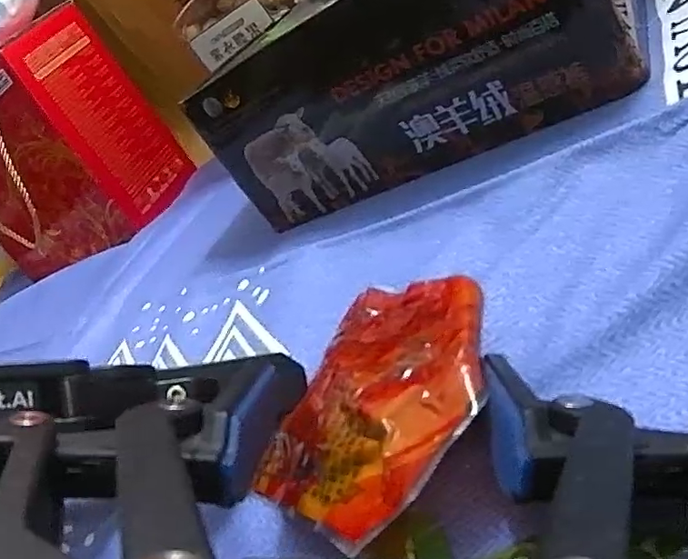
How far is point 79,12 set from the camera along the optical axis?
1.775 feet

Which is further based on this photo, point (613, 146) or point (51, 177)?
point (51, 177)

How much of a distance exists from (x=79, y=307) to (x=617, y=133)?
0.391 meters

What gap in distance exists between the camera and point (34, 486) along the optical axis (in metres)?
0.074

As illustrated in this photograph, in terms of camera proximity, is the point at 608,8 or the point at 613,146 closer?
the point at 613,146

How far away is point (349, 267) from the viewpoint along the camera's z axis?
26.2 cm

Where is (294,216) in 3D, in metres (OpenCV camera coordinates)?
(-0.025, -0.032, 0.344)

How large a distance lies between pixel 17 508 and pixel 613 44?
0.790 ft

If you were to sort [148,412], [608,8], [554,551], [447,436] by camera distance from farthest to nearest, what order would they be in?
1. [608,8]
2. [447,436]
3. [148,412]
4. [554,551]

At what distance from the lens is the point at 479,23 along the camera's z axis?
0.242m

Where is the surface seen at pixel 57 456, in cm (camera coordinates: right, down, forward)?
(-4.0, 2.5, 8.7)

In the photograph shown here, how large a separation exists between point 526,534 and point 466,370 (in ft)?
0.115

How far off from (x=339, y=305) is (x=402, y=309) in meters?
0.091

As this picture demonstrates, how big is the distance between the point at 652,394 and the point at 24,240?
0.618m

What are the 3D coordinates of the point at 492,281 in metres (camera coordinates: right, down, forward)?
(0.044, 0.001, 0.198)

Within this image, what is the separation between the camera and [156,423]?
93 millimetres

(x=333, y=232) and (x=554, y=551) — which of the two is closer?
(x=554, y=551)

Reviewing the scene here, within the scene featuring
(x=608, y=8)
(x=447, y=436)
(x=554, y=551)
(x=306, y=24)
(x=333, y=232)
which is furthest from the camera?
(x=333, y=232)

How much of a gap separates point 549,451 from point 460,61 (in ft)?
0.647

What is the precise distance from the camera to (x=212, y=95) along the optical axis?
0.314m

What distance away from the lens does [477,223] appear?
22.6cm

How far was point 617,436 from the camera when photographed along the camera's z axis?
0.088 meters

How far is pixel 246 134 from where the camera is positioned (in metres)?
0.321
